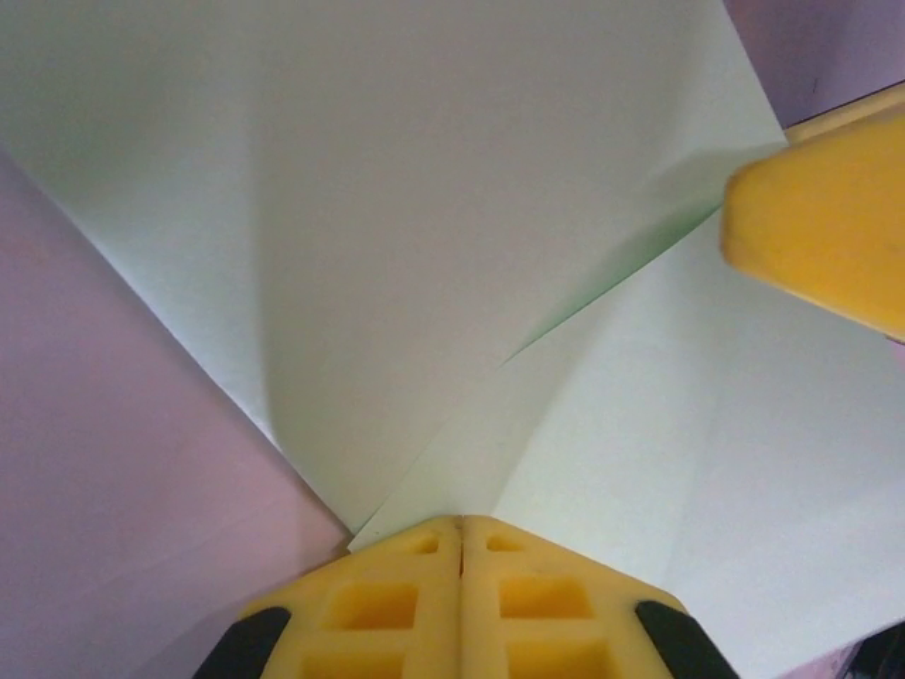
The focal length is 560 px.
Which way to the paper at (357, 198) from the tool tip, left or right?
left

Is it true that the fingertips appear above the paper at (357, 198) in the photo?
no

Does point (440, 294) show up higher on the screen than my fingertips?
yes

